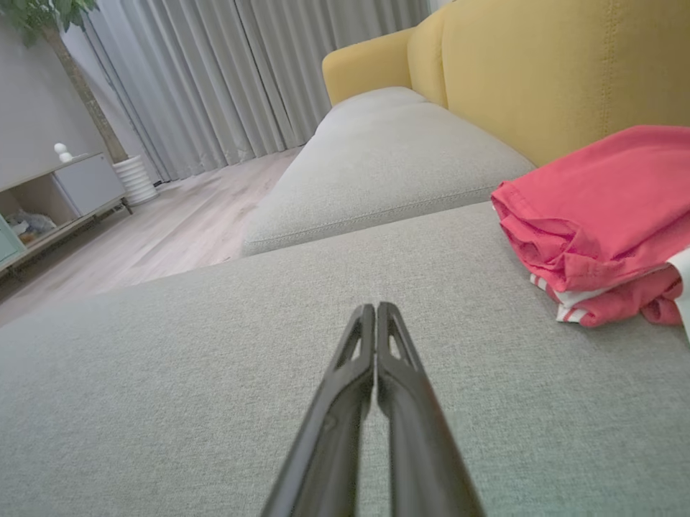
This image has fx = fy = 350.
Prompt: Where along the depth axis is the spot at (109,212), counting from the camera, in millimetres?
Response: 3179

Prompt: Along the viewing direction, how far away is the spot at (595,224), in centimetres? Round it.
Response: 21

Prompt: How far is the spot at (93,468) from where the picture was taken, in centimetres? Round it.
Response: 21

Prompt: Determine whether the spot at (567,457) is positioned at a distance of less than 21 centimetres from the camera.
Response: yep

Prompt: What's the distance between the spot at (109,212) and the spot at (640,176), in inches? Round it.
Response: 146

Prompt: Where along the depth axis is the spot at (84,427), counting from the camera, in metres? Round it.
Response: 0.24

